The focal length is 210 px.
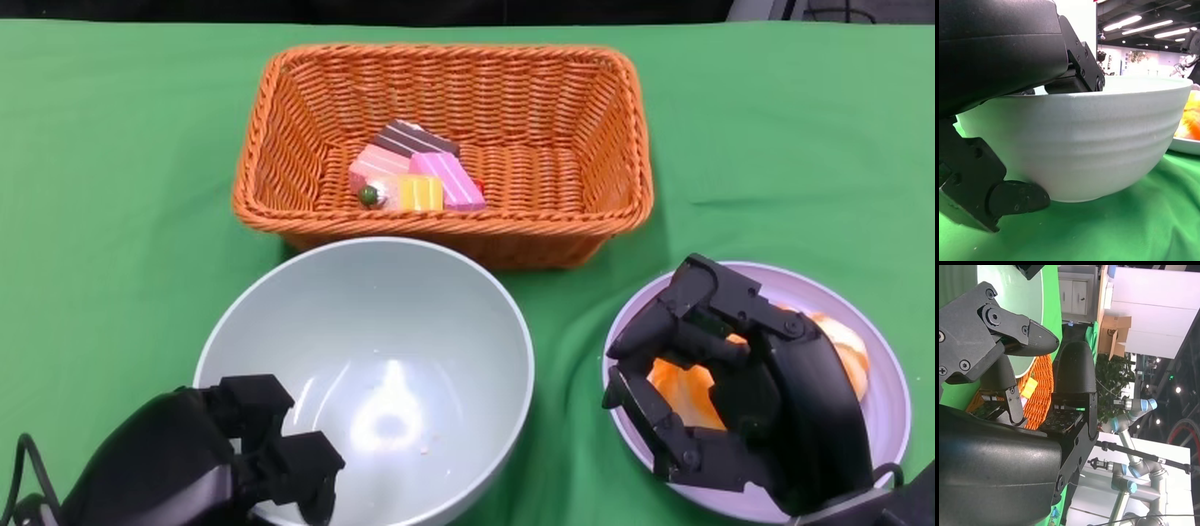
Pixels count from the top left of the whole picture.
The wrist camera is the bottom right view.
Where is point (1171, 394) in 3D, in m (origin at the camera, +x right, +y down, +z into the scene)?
(2.543, -0.021, 5.309)

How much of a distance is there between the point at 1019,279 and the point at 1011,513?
12.63 inches

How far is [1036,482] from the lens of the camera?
8.7 centimetres

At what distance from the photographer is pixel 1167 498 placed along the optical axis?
60.53 inches

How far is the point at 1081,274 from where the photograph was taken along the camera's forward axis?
192.3 centimetres

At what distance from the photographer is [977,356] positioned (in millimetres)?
99

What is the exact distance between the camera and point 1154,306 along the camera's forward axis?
2272 millimetres

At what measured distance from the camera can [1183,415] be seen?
4.798 metres

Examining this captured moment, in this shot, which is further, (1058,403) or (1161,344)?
(1161,344)

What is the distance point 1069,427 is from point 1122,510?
1.334 meters

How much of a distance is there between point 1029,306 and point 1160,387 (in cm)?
554.2

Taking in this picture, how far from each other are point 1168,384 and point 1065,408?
5756 mm

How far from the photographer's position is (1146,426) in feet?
17.656

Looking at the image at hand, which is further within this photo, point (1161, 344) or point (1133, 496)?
point (1161, 344)

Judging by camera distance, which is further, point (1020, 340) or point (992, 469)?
point (1020, 340)

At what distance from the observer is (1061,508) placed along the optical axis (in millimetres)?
1000

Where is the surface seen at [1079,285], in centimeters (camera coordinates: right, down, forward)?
(9.5, -104.1, 199.4)
